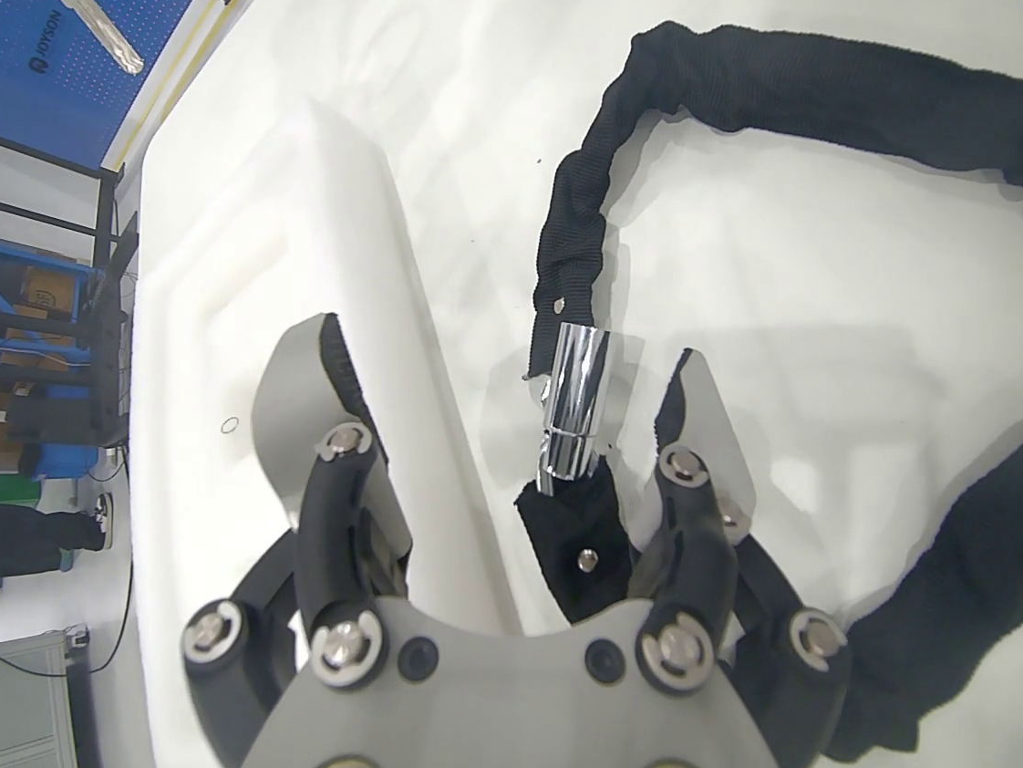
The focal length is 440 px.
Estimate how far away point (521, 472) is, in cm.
17.5
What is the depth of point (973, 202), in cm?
11.7
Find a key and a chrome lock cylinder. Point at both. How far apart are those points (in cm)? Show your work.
Key: pixel (95, 20), depth: about 13.3 cm
Chrome lock cylinder: pixel (575, 403), depth: about 13.7 cm
Gap across the image: about 20.8 cm
Depth gap = 13.7 - 13.3 = 0.4 cm
Straight-line distance = sqrt(gap across the image^2 + depth gap^2) = sqrt(20.8^2 + 0.4^2) = 20.8 cm
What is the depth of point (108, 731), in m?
1.727
